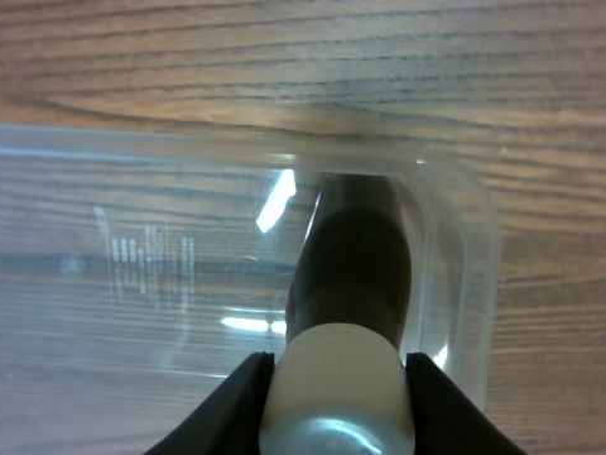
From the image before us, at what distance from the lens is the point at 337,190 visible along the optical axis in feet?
0.564

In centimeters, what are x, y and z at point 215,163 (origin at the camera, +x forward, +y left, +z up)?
(18.7, 3.9, 2.9)

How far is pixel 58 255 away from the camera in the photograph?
0.672 ft

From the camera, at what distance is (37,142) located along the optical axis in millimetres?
193

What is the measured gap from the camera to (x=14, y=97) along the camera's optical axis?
0.189 meters

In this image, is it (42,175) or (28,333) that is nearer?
(42,175)

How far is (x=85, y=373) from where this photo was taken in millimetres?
219

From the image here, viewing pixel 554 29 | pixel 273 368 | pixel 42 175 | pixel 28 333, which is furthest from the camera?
pixel 28 333

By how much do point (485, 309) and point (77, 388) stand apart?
0.212 m

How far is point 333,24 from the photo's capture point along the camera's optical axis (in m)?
0.168

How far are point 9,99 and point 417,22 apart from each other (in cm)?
18.1

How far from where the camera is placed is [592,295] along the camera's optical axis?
183 mm

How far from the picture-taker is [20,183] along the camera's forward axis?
0.198 meters

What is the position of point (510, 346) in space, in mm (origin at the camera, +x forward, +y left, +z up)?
(193, -102, -58)

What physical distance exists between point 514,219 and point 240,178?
0.411 ft

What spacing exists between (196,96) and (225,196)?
45mm

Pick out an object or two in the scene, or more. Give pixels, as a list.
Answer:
- dark bottle (349, 258)

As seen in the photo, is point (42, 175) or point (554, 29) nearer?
point (554, 29)
